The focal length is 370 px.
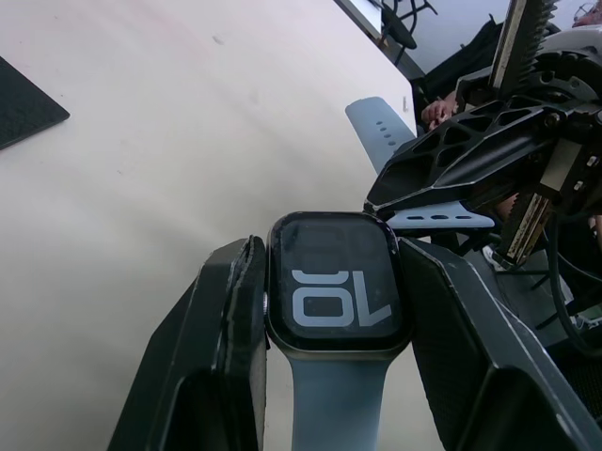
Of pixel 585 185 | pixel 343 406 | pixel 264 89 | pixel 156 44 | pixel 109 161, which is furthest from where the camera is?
pixel 264 89

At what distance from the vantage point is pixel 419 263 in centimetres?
8.3

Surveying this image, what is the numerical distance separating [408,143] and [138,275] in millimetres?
107

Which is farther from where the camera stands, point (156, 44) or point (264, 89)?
point (264, 89)

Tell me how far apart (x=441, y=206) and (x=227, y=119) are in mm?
160

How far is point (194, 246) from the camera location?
0.161 meters

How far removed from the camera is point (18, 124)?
135 mm

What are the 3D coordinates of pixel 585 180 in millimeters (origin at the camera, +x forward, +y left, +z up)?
(120, -96, 14)

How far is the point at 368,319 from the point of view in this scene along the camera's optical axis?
3.18 inches

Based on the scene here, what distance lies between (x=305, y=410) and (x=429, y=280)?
40 millimetres

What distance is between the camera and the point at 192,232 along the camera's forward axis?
0.164 metres

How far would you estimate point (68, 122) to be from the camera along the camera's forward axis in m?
0.152

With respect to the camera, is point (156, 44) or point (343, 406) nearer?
point (343, 406)

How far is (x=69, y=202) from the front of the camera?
0.444 ft

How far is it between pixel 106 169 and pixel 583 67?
0.182 meters

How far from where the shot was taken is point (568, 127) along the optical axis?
4.52 inches

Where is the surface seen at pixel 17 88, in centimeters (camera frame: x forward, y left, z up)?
(14.2, 10.8, 5.3)

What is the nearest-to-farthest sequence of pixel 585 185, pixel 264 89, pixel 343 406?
pixel 343 406 → pixel 585 185 → pixel 264 89

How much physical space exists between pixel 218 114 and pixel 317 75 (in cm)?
16.9

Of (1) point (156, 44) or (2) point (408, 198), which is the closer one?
(2) point (408, 198)

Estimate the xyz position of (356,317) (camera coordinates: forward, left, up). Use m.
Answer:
(0.081, -0.013, -0.021)

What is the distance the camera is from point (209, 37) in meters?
0.261
